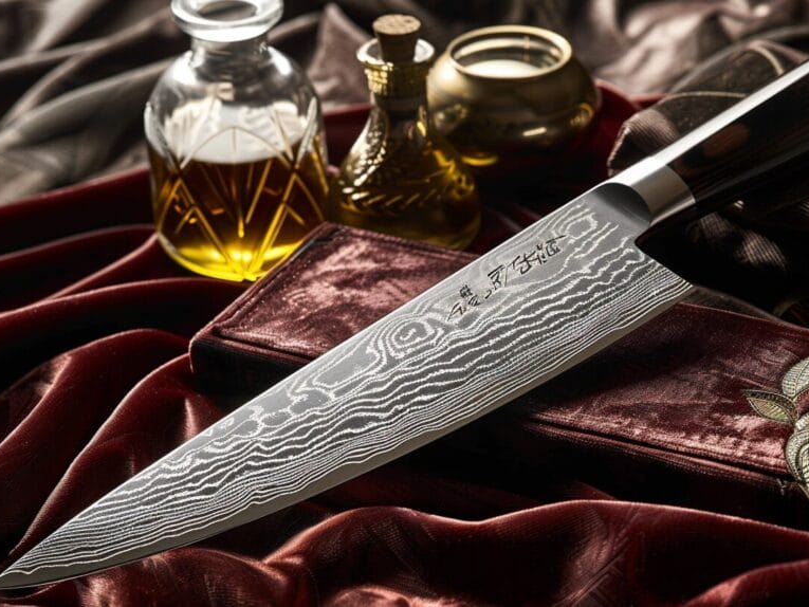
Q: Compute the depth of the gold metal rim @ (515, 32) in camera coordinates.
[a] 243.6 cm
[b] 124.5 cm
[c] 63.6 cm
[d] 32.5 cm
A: c
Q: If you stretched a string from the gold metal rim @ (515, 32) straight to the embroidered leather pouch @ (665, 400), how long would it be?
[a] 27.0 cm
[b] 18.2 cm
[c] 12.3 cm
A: b
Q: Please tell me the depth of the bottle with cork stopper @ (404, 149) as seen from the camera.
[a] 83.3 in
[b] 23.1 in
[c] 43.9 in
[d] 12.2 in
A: b
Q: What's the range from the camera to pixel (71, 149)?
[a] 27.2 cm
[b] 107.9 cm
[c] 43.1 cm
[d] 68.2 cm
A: d
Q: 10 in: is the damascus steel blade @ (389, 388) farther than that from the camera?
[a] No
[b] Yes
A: b
